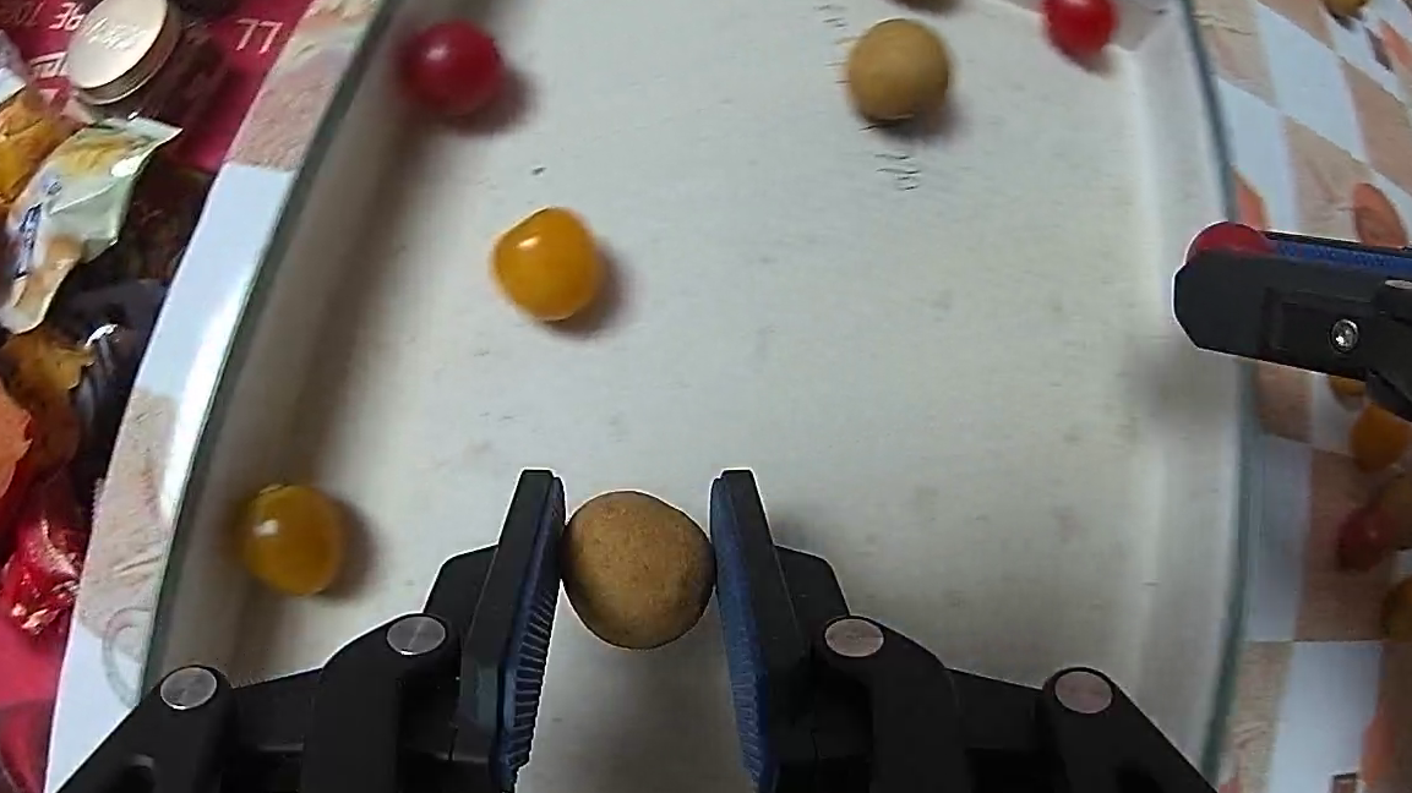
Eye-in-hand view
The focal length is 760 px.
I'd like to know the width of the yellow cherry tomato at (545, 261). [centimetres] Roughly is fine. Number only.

2

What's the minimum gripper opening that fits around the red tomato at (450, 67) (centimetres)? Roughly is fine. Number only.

2

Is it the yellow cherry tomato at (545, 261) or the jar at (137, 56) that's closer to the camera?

yellow cherry tomato

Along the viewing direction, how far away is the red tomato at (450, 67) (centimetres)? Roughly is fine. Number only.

16

